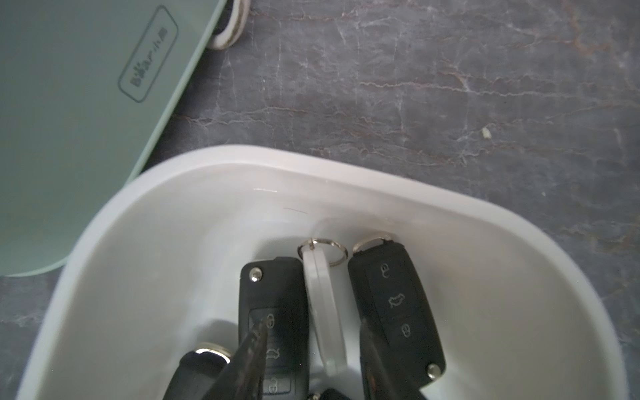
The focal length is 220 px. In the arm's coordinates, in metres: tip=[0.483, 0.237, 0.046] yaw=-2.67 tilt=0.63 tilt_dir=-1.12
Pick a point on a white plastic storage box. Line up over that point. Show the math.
White plastic storage box: pixel (276, 160)
Where the gripper would land: (314, 314)
Offset right in the picture: about -0.013 m
Offset up in the picture: about 0.057 m
Picture right, in the arm's axes = (cos(yaw), sin(yaw)) = (cos(-2.67), sin(-2.67)) = (-0.891, -0.454)
Picture up, in the arm's axes = (-sin(yaw), cos(yaw)) = (0.454, -0.891)
Move = offset right * picture right + offset up * picture up = -0.013 * (-0.891, -0.454) + 0.057 * (0.454, -0.891) = (0.037, -0.045) m
Goal = tip + move = (0.483, 0.237) + (0.037, -0.045) = (0.520, 0.192) m
Length of the move = sqrt(0.037^2 + (-0.045)^2) = 0.058 m
Lined up before the move (within 0.02 m)? 0.058 >= 0.02, so no
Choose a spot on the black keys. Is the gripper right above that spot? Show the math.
Black keys: pixel (274, 287)
Where the gripper would land: (314, 314)
Offset right in the picture: about -0.020 m
Offset up in the picture: about 0.013 m
Picture right, in the arm's axes = (cos(yaw), sin(yaw)) = (cos(-2.67), sin(-2.67)) = (-0.891, -0.454)
Picture up, in the arm's axes = (-sin(yaw), cos(yaw)) = (0.454, -0.891)
Move = offset right * picture right + offset up * picture up = -0.020 * (-0.891, -0.454) + 0.013 * (0.454, -0.891) = (0.024, -0.003) m
Goal = tip + move = (0.483, 0.237) + (0.024, -0.003) = (0.507, 0.234) m
Length of the move = sqrt(0.024^2 + (-0.003)^2) = 0.024 m
Lined up (within 0.02 m)? 0.024 >= 0.02, so no
